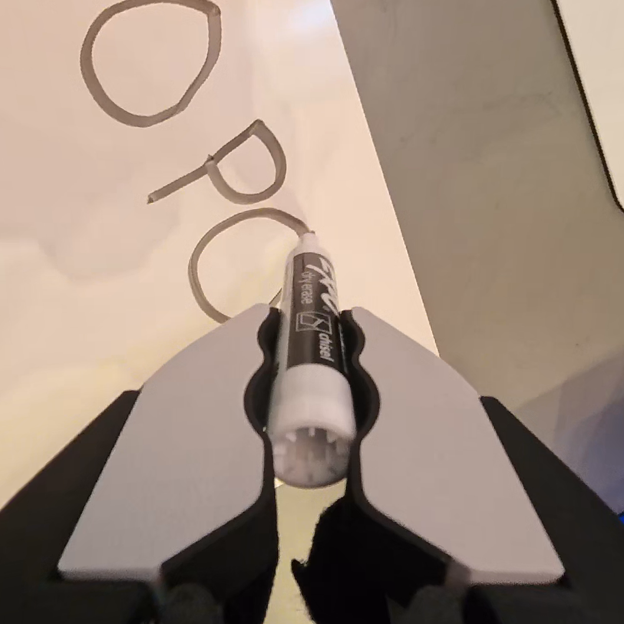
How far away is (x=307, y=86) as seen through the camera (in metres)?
0.185

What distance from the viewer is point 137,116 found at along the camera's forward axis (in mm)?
170

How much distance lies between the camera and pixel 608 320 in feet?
0.859

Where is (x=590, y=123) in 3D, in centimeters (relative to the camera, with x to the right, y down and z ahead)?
(13.0, -8.7, 22.8)

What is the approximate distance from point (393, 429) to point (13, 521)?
0.061 meters

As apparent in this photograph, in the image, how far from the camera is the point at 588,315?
256 mm

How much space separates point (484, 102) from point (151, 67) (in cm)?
13.5

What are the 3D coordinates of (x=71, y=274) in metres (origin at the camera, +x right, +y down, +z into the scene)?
(-0.088, -0.013, 0.175)

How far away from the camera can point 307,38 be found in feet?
0.595

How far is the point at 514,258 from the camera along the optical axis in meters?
0.233

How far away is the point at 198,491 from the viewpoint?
0.072 meters

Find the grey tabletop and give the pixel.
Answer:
[453,83]

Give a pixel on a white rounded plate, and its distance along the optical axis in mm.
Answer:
(606, 22), 214 mm

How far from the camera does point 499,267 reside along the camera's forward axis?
0.231 metres
